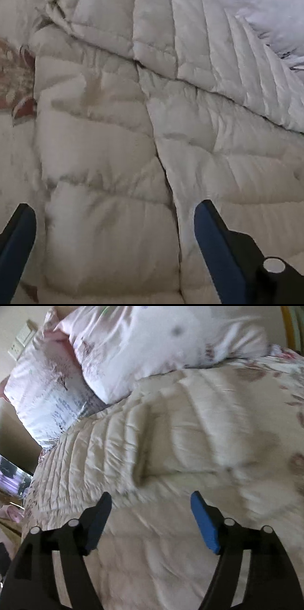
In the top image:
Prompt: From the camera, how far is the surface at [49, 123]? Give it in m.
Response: Approximately 0.139 meters.

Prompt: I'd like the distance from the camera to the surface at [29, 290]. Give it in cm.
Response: I'd estimate 10.7 centimeters.

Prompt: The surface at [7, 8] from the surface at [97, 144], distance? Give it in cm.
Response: I'd say 12.8 centimeters.

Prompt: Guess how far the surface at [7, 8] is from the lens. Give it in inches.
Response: The depth is 7.1 inches.

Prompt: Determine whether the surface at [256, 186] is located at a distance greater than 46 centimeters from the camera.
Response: no

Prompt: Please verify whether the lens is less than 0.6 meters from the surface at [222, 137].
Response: yes

